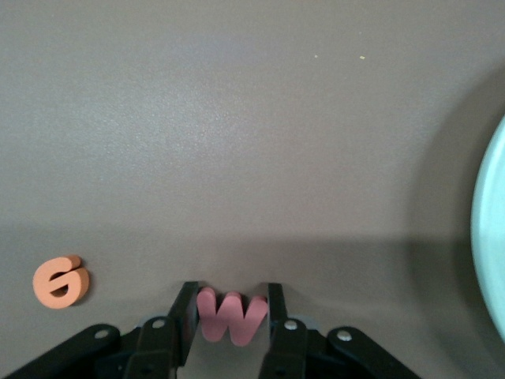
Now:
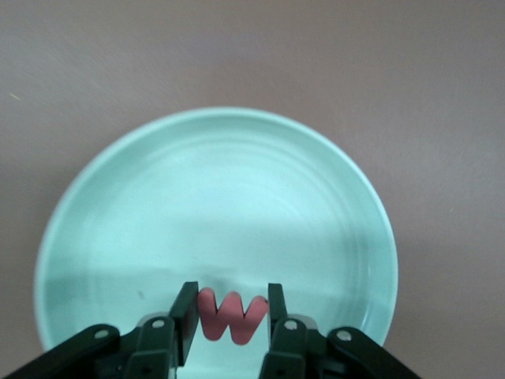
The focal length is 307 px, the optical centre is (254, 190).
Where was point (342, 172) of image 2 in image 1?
out of view
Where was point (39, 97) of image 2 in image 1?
[389, 56]
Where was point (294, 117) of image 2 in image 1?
out of view
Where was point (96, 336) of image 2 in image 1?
on the gripper
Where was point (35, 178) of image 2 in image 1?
[397, 145]
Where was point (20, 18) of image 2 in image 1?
out of view
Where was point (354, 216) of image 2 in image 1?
out of view
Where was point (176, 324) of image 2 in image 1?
on the gripper
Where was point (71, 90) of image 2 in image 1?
[420, 42]
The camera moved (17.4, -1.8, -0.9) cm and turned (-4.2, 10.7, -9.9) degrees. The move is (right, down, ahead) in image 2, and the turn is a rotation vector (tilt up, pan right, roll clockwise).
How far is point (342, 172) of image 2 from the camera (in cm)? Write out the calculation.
Same point in image 1: out of view, so can't triangulate
Depth ≈ 17.7 cm
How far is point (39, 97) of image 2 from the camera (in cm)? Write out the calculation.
Same point in image 1: (389, 56)
Lens distortion: small
Corrected for the turn = (389, 56) rotated by (4.2, -10.7, 9.9) degrees = (350, 58)
Disparity in x = 350 − 39 = 311 px
Pixels from centre = 350 − 254 = 96 px
Depth = (focal length × move right − pixels from centre × move ahead) / disparity = (307 × 17.4 − 96 × (-0.9)) / 311 = (5341.8 − (-86.4)) / 311 = 5428.2 / 311 = 17.5 cm
